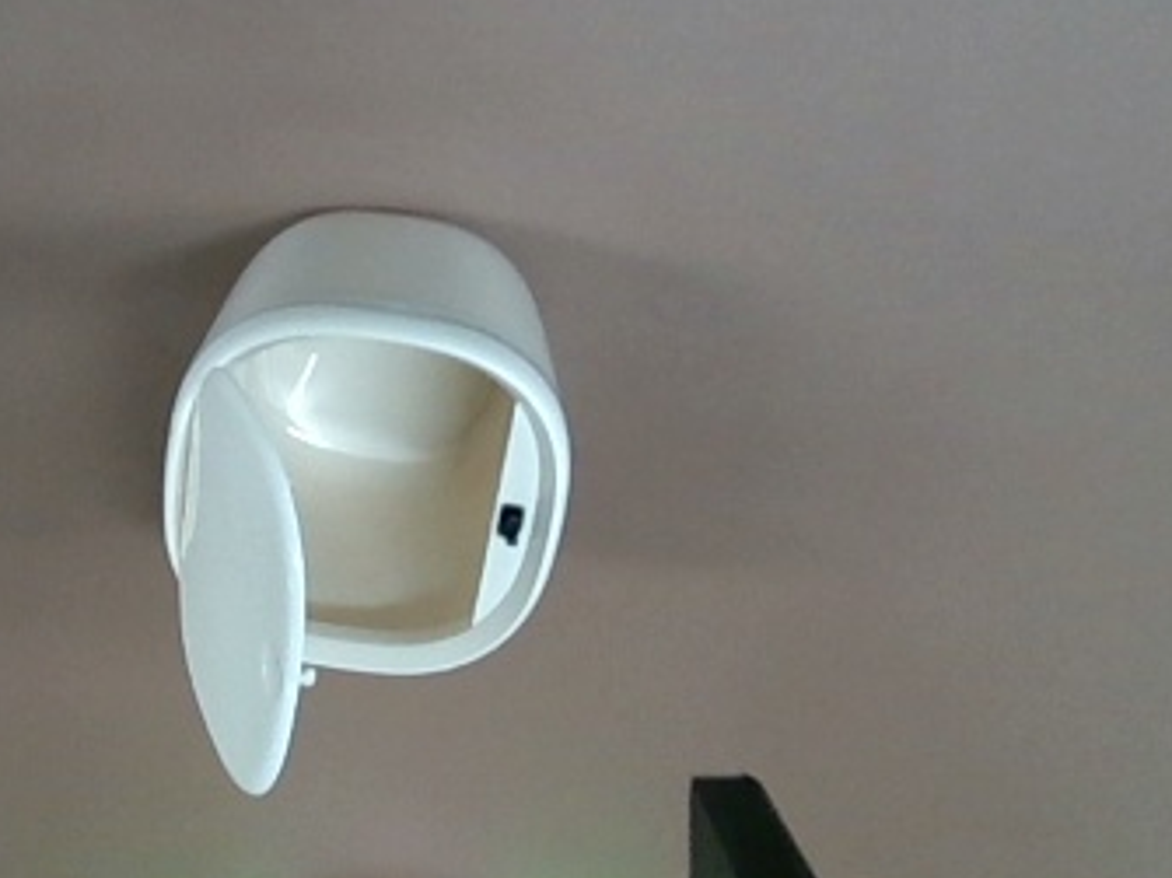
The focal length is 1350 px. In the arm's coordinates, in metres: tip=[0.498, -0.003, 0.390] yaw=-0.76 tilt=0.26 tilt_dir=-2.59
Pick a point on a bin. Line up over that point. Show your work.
Bin: pixel (376, 456)
Going straight down, the gripper lands at: (435, 67)
Offset right in the image: about -0.022 m
Offset up in the image: about -0.142 m
Image right, in the arm's axes = (cos(yaw), sin(yaw)) = (cos(-0.76), sin(-0.76)) = (0.725, -0.689)
Image up, in the arm's axes = (-sin(yaw), cos(yaw)) = (0.689, 0.725)
Move = offset right * image right + offset up * image up = -0.022 * (0.725, -0.689) + (-0.142) * (0.689, 0.725) = (-0.114, -0.088) m
Goal = tip + move = (0.498, -0.003) + (-0.114, -0.088) = (0.384, -0.091) m
Length of the move = sqrt((-0.114)^2 + (-0.088)^2) = 0.144 m
Lined up already (within 0.02 m)? 0.144 >= 0.02, so no
